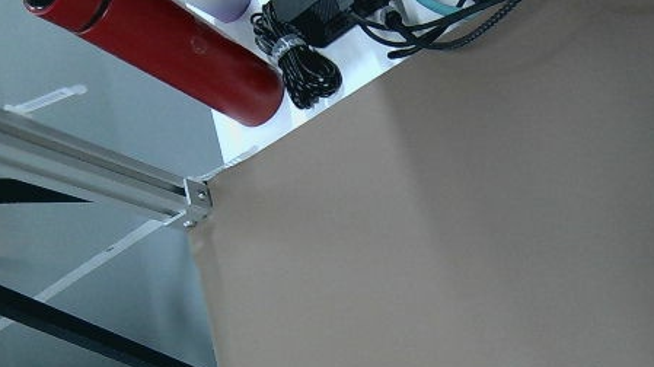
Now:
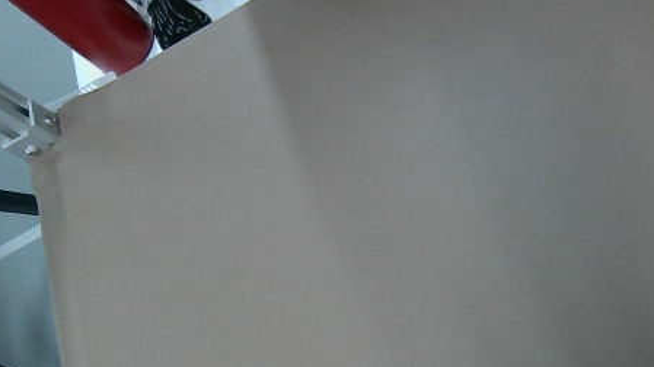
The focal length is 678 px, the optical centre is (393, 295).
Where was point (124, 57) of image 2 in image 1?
[257, 109]
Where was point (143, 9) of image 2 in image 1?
[273, 61]
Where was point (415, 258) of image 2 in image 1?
[566, 348]
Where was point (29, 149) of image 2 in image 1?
[187, 223]
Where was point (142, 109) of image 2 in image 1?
[285, 181]
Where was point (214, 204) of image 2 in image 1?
[362, 280]
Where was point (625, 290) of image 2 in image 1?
out of view
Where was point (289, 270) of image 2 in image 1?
[438, 351]
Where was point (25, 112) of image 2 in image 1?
[182, 192]
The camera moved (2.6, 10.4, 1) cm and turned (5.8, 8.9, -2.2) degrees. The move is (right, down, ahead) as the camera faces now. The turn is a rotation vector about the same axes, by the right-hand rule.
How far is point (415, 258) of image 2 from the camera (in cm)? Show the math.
In image 1: (566, 348)
Lens distortion: small
Without the rotation = (566, 348) rotated by (-5.8, -8.9, 2.2) degrees = (455, 420)
Disparity in y = 420 - 258 = 162 px
Pixels from centre = 420 - 295 = 125 px
Depth = (focal length × move down - pixels from centre × move ahead) / disparity = (678 × 10.4 - 125 × 1) / 162 = (7051.2 - 125) / 162 = 6926.2 / 162 = 42.8 cm
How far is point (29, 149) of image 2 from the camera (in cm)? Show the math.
In image 1: (187, 223)
Lens distortion: small
Without the rotation = (187, 223) rotated by (-5.8, -8.9, 2.2) degrees = (69, 279)
Disparity in y = 279 - 149 = 130 px
Pixels from centre = 279 - 295 = -16 px
Depth = (focal length × move down - pixels from centre × move ahead) / disparity = (678 × 10.4 - (-16) × 1) / 130 = (7051.2 - (-16)) / 130 = 7067.2 / 130 = 54.4 cm
